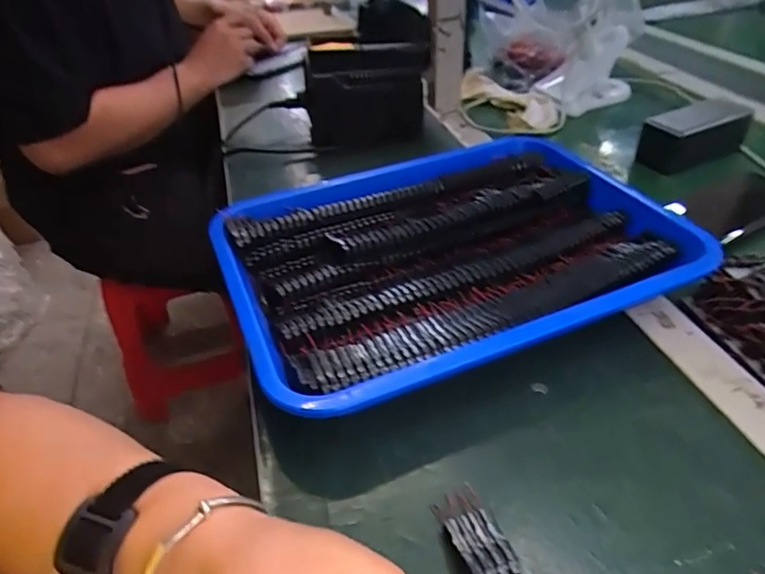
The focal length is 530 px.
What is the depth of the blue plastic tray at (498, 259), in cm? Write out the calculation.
Edges: (261, 390), (710, 233)
Actual size: about 40.4 cm
Size in the image = sqrt((710 - 261)^2 + (390 - 233)^2) = 476 px
Distance from the camera = focal length * actual size / size in the image = 530 * 40.4 / 476 = 45.0 cm
